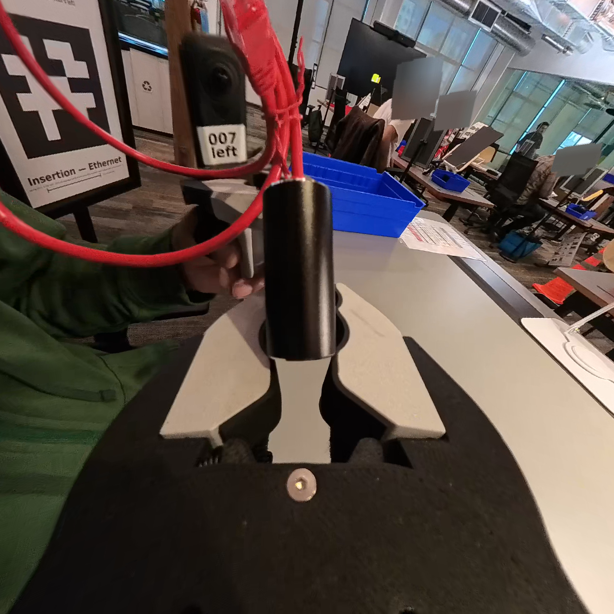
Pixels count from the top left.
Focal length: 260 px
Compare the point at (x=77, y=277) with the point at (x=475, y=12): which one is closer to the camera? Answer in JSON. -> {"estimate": "point at (x=77, y=277)"}
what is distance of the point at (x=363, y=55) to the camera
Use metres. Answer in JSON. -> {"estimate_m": 4.6}
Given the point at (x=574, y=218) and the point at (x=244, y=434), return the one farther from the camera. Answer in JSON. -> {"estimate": "point at (x=574, y=218)"}
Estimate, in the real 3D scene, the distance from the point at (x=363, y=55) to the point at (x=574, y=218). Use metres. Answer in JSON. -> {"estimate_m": 4.4}
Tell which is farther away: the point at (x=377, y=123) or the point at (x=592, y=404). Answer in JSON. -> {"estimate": "point at (x=377, y=123)"}
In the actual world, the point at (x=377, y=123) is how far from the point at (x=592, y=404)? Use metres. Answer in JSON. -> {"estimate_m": 2.3}
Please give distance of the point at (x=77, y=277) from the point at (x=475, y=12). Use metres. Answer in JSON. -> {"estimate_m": 8.1}
